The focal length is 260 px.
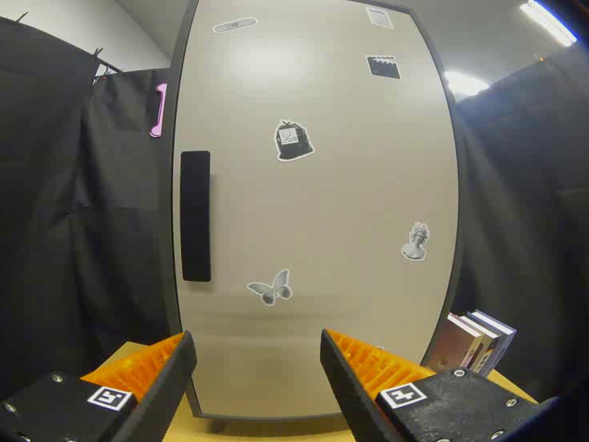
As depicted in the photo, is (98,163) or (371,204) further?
(98,163)

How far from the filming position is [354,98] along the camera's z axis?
293 millimetres

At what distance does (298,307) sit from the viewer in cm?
30.3

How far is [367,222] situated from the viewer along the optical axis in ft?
0.999

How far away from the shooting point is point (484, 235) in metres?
0.870

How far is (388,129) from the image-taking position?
11.75 inches

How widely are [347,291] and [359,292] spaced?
1.6 centimetres

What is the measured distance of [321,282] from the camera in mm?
304

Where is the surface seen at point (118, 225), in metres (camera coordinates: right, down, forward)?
(-0.617, 0.019, 0.784)

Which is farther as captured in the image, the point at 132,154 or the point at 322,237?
the point at 132,154

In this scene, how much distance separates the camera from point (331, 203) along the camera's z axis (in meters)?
0.299

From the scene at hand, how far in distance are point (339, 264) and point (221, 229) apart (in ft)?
0.474

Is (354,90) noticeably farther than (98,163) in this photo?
No

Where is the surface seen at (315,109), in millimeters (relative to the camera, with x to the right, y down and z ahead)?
(29, -153, 290)

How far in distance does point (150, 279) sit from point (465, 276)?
1.232m

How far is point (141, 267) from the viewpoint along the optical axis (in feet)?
2.608

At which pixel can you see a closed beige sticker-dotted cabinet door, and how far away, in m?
[316,204], 0.297 m

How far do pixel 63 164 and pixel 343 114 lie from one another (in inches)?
39.81
